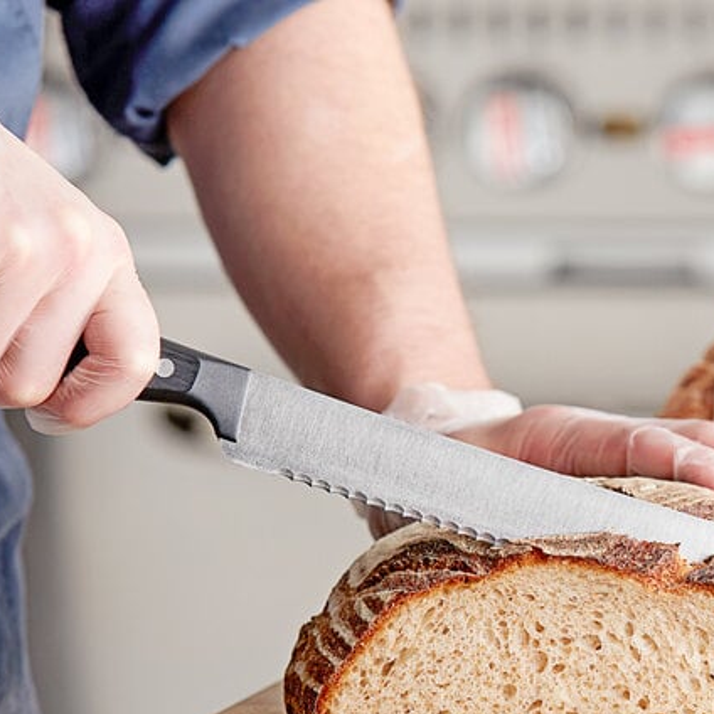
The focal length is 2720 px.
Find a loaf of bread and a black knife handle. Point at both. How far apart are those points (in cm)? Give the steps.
Loaf of bread: at (573, 655), depth: about 86.9 cm
Black knife handle: at (194, 384), depth: about 85.5 cm
Offset in the image plane: about 14.7 cm
Depth offset = 86.9 - 85.5 = 1.4 cm
Straight-line distance = sqrt(offset in the image plane^2 + depth offset^2) = sqrt(14.7^2 + 1.4^2) = 14.8 cm
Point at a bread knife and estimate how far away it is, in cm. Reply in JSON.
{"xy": [477, 482], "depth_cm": 87.3}
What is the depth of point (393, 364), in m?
1.080
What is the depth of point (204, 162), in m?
1.145
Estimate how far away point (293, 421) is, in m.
0.866
